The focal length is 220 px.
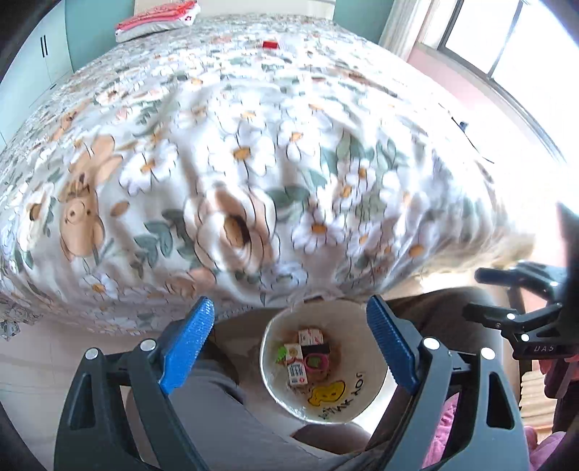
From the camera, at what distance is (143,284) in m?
0.173

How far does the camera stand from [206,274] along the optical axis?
0.613 feet

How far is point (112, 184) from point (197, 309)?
158 millimetres

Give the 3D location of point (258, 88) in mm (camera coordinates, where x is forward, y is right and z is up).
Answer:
(263, -48, 221)

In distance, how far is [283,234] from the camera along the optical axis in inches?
7.61

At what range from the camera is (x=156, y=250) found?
0.540 ft

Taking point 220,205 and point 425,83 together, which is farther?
point 425,83

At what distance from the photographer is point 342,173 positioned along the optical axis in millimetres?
205

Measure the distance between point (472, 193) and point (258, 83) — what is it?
354 mm

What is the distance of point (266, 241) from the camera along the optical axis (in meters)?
0.192

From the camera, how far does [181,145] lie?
0.577 feet

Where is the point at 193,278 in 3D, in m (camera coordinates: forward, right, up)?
(0.184, -0.089, -0.033)

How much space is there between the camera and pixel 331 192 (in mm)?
201

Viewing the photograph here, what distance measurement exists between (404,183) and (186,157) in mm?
218

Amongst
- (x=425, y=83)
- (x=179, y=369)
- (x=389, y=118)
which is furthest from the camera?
(x=425, y=83)

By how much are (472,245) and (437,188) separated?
0.526ft

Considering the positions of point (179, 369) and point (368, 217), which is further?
point (368, 217)

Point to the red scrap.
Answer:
[270,44]
